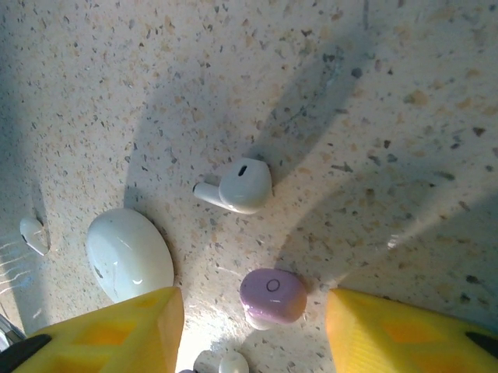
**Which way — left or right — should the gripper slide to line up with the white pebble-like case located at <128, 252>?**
left

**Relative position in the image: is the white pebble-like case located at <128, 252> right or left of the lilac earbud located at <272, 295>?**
left

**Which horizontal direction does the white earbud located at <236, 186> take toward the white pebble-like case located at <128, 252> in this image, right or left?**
left

